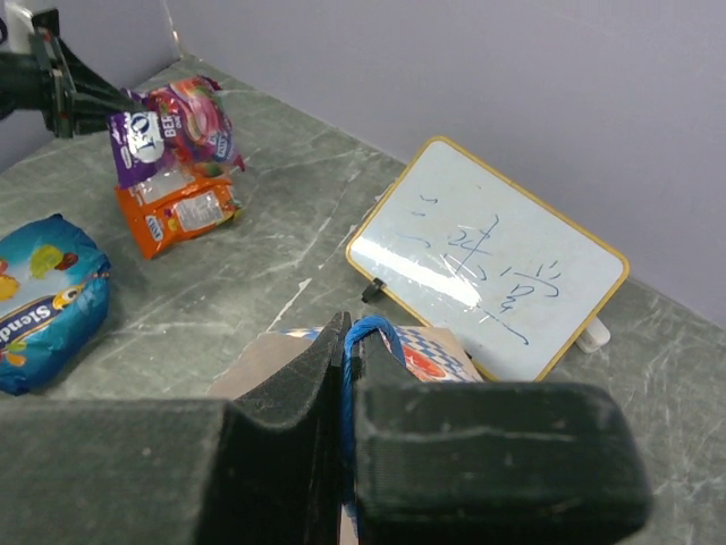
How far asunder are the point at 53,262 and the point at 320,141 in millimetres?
433

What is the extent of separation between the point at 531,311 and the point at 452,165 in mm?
212

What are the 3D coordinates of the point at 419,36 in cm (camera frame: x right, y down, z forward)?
(6.3, -30.7, 58.5)

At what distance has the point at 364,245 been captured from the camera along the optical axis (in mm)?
606

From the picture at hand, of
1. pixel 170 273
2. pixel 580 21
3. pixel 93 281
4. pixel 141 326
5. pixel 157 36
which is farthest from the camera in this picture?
pixel 157 36

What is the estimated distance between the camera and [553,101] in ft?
1.798

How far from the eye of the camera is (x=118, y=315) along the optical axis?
1.882ft

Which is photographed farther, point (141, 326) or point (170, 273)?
point (170, 273)

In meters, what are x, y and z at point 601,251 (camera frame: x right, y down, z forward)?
(0.272, -0.021, 0.524)

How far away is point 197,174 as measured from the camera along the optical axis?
2.168ft

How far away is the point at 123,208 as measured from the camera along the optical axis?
0.637 meters

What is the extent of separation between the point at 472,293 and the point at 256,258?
303mm

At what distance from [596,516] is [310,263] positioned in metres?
0.612

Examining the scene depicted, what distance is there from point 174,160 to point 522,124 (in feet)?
1.450

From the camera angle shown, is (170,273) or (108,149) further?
(108,149)

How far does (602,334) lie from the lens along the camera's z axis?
572mm

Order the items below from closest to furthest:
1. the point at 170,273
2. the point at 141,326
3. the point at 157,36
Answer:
1. the point at 141,326
2. the point at 170,273
3. the point at 157,36

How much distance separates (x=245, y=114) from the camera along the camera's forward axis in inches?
31.15

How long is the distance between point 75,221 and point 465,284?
0.563m

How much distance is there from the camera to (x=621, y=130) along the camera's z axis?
0.526 metres

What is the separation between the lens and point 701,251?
576 mm

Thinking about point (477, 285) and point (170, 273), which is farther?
point (170, 273)

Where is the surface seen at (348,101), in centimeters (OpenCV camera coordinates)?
(-3.7, -27.6, 73.4)
